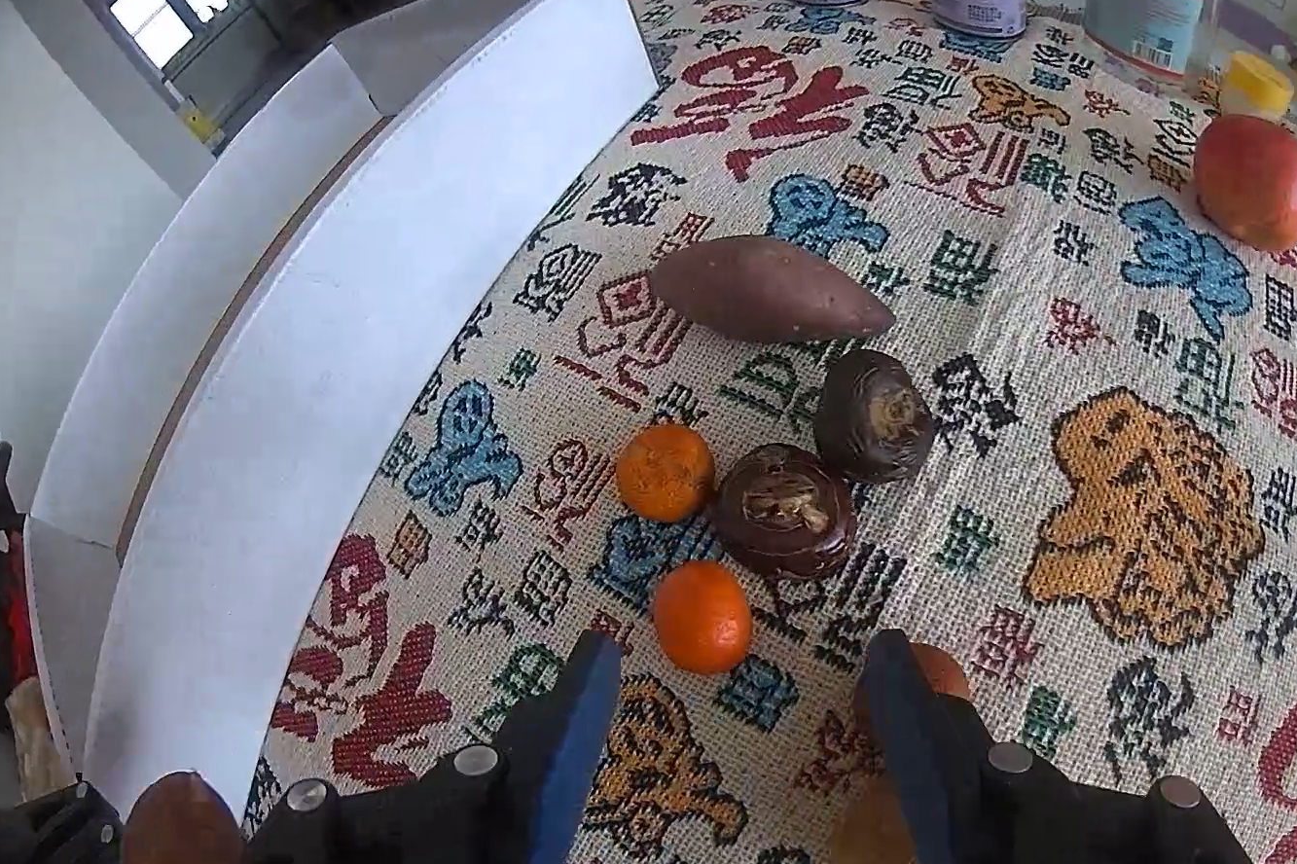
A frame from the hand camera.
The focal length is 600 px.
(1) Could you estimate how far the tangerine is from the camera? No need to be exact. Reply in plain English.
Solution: Looking through the camera, the tangerine is about 16 centimeters away.
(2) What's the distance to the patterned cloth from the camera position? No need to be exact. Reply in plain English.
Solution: Relative to the camera, the patterned cloth sits at a depth of 17 centimeters.
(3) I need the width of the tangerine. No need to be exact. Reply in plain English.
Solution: Side to side, the width of the tangerine is about 3 centimeters.
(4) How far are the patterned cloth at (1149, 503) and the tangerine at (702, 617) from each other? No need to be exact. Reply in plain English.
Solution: The distance of the patterned cloth from the tangerine is about 15 centimeters.
